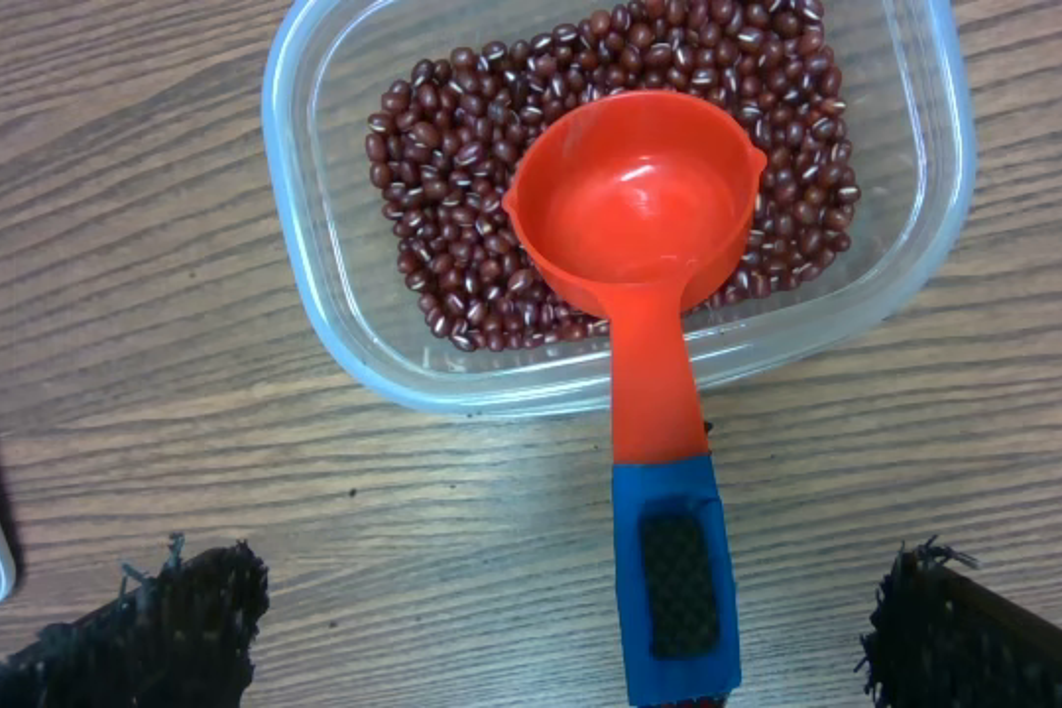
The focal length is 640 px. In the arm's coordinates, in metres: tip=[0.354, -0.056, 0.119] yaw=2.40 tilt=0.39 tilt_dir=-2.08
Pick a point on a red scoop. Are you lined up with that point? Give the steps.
Red scoop: pixel (636, 217)
Where the gripper would land: (595, 505)
Offset right in the picture ~ 0.008 m
Offset up in the picture ~ 0.067 m
Picture right, in the arm's axes = (cos(yaw), sin(yaw)) = (cos(2.40), sin(2.40)) = (-0.737, 0.675)
Picture up, in the arm's axes = (-sin(yaw), cos(yaw)) = (-0.675, -0.737)
Move = offset right * picture right + offset up * picture up = 0.008 * (-0.737, 0.675) + 0.067 * (-0.675, -0.737) = (-0.051, -0.044) m
New position = tip + move = (0.354, -0.056) + (-0.051, -0.044) = (0.303, -0.100) m
Distance to move = sqrt((-0.051)**2 + (-0.044)**2) = 0.067 m
Lined up (within 0.02 m)? 0.067 >= 0.02, so no
